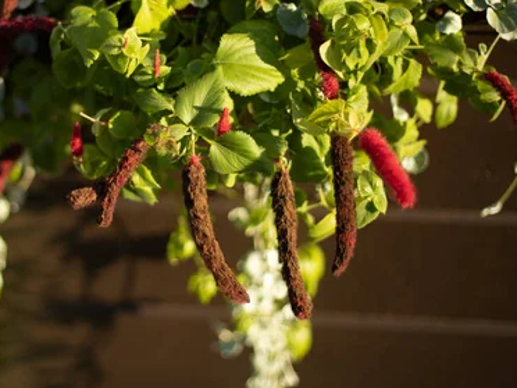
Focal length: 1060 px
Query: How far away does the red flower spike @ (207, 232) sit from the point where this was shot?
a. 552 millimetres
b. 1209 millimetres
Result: a.
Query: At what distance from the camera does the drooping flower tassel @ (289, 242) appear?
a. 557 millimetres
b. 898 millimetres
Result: a.
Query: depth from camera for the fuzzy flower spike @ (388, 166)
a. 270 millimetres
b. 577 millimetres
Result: b.
